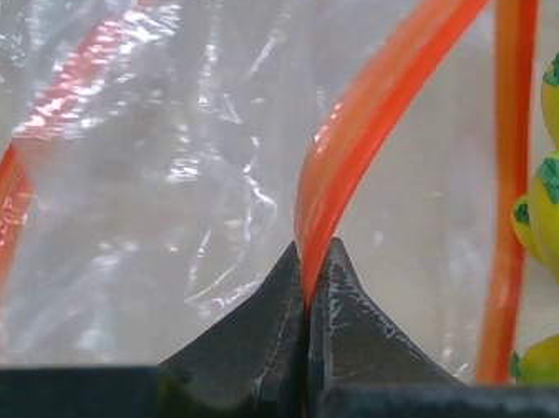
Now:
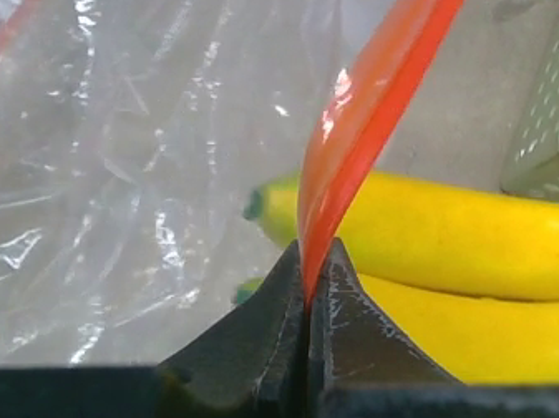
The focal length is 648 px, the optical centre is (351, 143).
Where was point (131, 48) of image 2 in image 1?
[225, 44]
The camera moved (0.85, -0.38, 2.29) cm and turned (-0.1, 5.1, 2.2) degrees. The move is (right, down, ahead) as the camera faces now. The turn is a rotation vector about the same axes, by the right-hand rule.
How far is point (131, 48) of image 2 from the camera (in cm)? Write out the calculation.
Match in image 1: (225, 44)
Lens distortion: small
Without the rotation = (225, 44) rotated by (0.1, -5.1, -2.2) degrees = (160, 47)
Shift in x = 160 - 131 = 29 px
Pixels from centre = 160 - 351 = -191 px
Depth = (focal length · move right - pixels from centre · move ahead) / shift = (648 · 0.85 - (-191) · 2.29) / 29 = (550.8 - (-437.39)) / 29 = 988.19 / 29 = 34.1 cm
